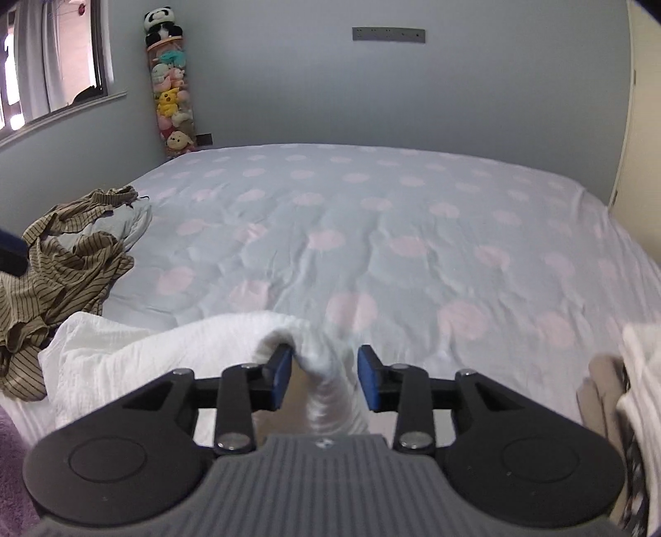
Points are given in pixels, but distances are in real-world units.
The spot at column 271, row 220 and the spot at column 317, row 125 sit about 141.1 centimeters from each other.
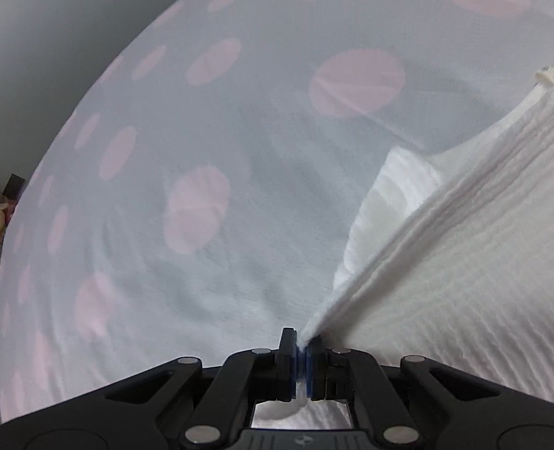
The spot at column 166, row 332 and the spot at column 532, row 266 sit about 21.1 centimeters from each other.
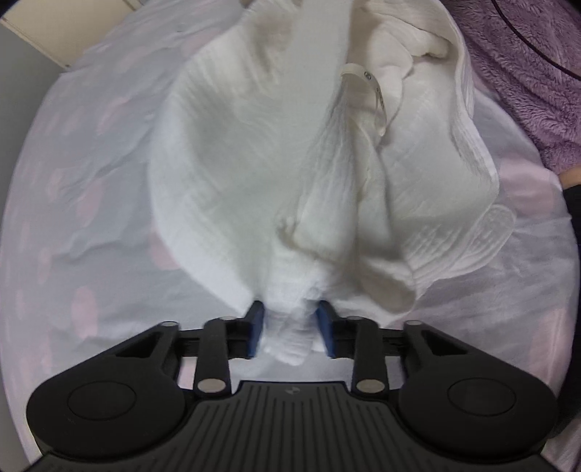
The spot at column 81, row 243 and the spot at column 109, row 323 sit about 11.1 centimeters from each other.
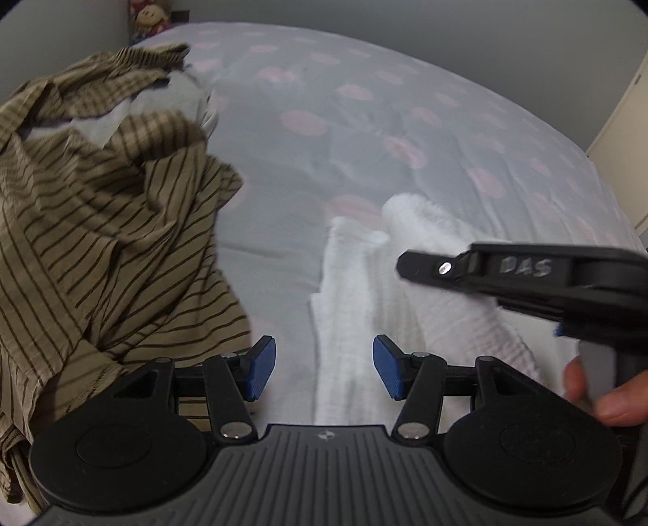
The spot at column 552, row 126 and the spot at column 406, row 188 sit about 108.4 centimeters from each other.
